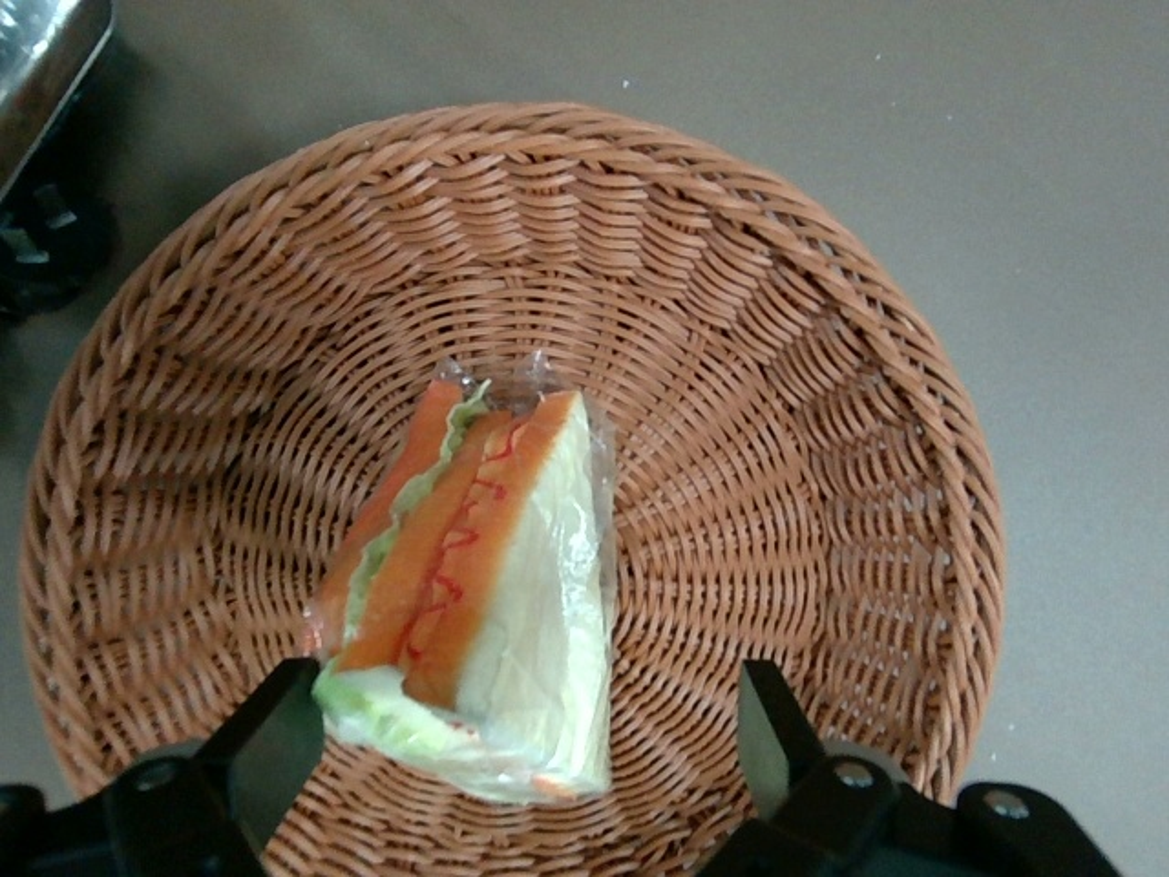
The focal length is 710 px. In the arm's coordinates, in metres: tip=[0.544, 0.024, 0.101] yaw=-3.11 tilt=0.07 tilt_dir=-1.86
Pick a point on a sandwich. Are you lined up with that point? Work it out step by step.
Sandwich: at (495, 585)
Going straight down, the gripper lands at: (536, 675)
Offset right in the picture ≈ -0.008 m
Offset up in the picture ≈ 0.024 m
Picture right, in the arm's axes = (cos(yaw), sin(yaw)) = (cos(-3.11), sin(-3.11)) = (-1.000, -0.032)
Picture up, in the arm's axes = (-sin(yaw), cos(yaw)) = (0.032, -1.000)
Move = offset right × picture right + offset up × picture up = -0.008 × (-1.000, -0.032) + 0.024 × (0.032, -1.000) = (0.009, -0.024) m
Target = tip + move = (0.544, 0.024) + (0.009, -0.024) = (0.553, 0.000) m
Length of the move = √(0.009² + (-0.024)²) = 0.026 m
Lined up (within 0.02 m)? 0.026 ≥ 0.02, so no
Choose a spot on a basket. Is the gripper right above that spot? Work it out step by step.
Basket: at (822, 459)
Going straight down, the gripper lands at: (536, 675)
Offset right in the picture ≈ 0.095 m
Offset up in the picture ≈ 0.039 m
Picture right, in the arm's axes = (cos(yaw), sin(yaw)) = (cos(-3.11), sin(-3.11)) = (-1.000, -0.032)
Picture up, in the arm's axes = (-sin(yaw), cos(yaw)) = (0.032, -1.000)
Move = offset right × picture right + offset up × picture up = 0.095 × (-1.000, -0.032) + 0.039 × (0.032, -1.000) = (-0.094, -0.042) m
Target = tip + move = (0.544, 0.024) + (-0.094, -0.042) = (0.450, -0.018) m
Length of the move = √((-0.094)² + (-0.042)²) = 0.103 m
Lined up (within 0.02 m)? 0.103 ≥ 0.02, so no
